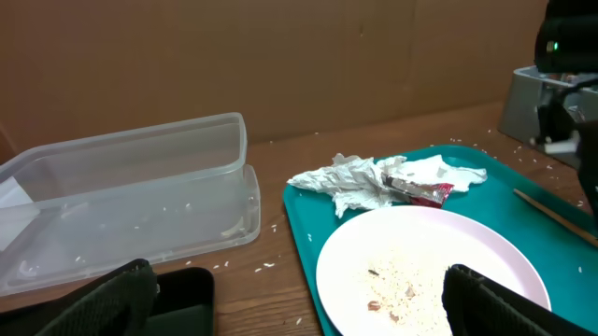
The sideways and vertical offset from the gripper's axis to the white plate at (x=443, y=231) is 15.1 cm to the right and 12.7 cm down.
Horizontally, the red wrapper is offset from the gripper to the right.
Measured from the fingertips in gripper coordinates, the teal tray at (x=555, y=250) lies 25.2 cm to the right, 13.0 cm down and 16.0 cm forward.
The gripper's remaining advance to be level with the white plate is 18.6 cm.
